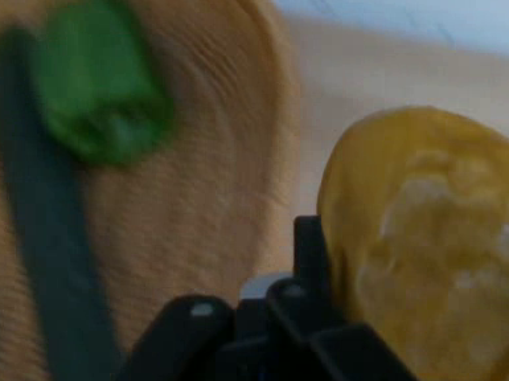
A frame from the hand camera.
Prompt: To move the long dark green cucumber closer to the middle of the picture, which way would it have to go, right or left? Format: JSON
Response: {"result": "right"}

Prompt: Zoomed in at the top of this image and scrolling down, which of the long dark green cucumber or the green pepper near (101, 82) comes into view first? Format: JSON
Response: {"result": "the green pepper"}

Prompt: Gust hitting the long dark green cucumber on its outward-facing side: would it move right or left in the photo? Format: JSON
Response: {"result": "right"}

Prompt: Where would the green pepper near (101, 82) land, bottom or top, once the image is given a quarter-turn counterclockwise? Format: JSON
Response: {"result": "bottom"}

